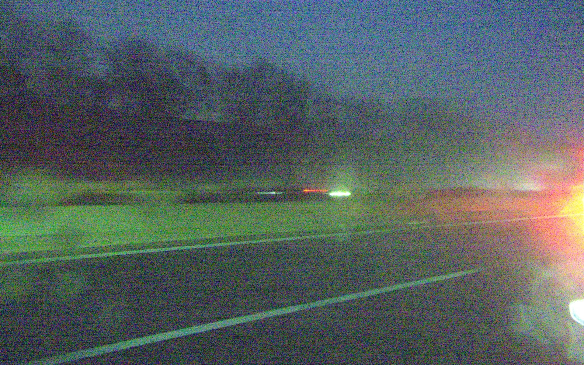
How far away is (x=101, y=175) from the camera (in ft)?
97.6

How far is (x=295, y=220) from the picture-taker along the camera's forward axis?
380 inches

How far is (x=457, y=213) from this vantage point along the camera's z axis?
13841mm

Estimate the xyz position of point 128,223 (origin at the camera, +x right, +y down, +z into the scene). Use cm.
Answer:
(-411, 92, 743)

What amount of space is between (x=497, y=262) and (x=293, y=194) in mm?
5955

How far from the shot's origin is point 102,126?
112 ft

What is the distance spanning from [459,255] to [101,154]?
36.4 m

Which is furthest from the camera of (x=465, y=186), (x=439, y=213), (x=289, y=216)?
(x=465, y=186)

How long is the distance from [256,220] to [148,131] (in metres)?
32.6

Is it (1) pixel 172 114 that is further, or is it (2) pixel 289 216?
(1) pixel 172 114

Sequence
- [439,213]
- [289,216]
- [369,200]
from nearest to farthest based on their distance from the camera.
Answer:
1. [289,216]
2. [369,200]
3. [439,213]

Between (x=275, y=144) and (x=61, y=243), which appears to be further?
(x=275, y=144)

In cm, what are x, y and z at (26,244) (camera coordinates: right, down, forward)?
(-570, 121, 636)

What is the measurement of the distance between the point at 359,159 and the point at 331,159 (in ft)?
27.8

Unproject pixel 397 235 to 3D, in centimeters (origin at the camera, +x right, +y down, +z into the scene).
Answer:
(291, 139, 848)

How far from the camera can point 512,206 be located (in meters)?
16.5

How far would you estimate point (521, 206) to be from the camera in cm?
1679

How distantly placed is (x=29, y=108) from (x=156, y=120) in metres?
14.8

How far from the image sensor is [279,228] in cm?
930

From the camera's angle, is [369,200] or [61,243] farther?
[369,200]

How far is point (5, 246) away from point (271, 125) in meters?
41.7

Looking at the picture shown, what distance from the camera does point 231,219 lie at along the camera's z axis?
8.68 metres

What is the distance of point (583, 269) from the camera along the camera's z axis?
5.57 metres
